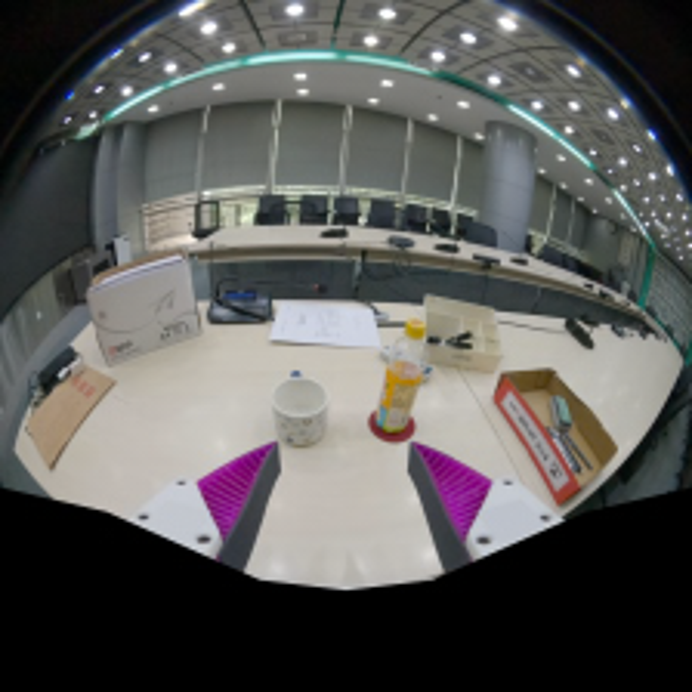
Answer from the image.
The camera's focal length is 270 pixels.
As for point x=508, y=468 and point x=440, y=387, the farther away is point x=440, y=387.
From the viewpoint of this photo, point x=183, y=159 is 133.2 inches away.
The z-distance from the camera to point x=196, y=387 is 20.5 inches.
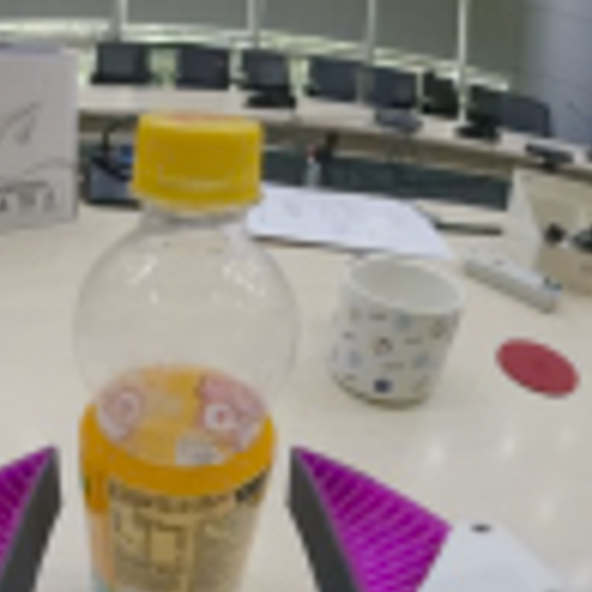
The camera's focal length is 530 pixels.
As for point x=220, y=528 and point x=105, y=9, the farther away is point x=105, y=9.
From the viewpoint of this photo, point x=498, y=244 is 30.9 inches away.
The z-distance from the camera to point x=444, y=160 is 79.3 inches.
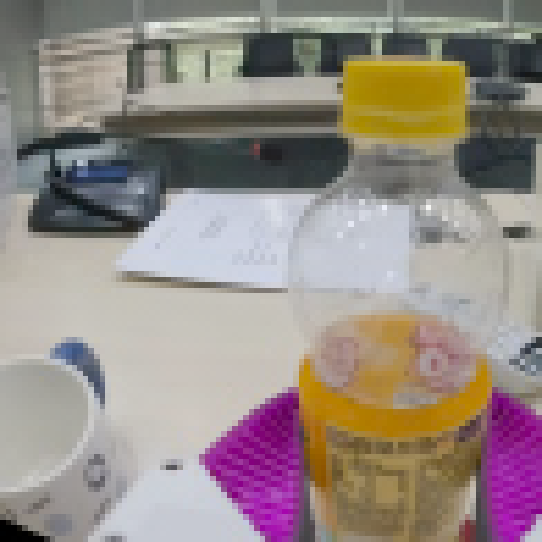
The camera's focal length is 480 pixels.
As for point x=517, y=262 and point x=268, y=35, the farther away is point x=268, y=35.
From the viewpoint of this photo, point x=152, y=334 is 15.3 inches away.
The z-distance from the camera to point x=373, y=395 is 4.5 inches.
